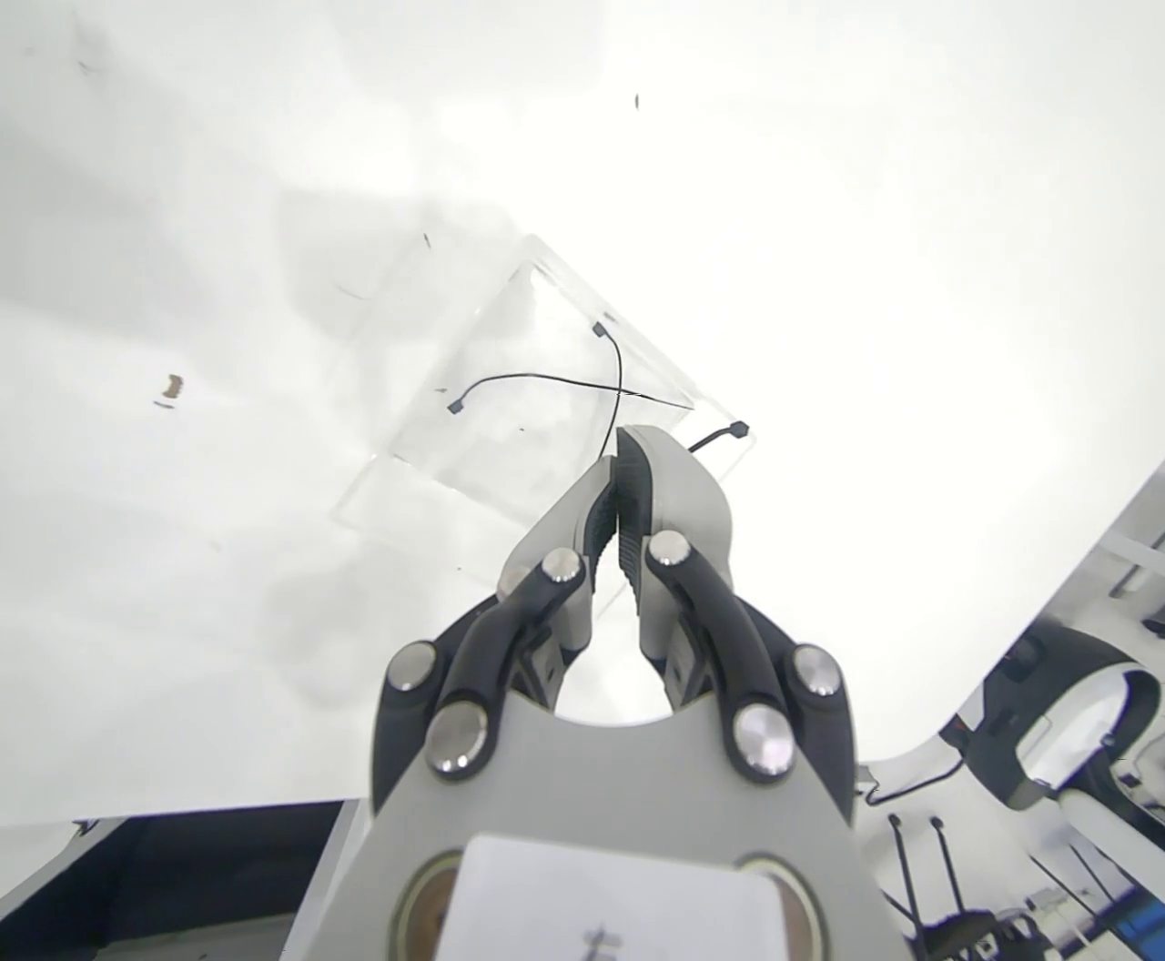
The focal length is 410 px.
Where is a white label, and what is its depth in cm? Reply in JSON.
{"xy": [523, 899], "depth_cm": 4.7}
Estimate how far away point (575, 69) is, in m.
0.12
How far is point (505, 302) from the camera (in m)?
0.14
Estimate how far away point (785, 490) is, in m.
0.20
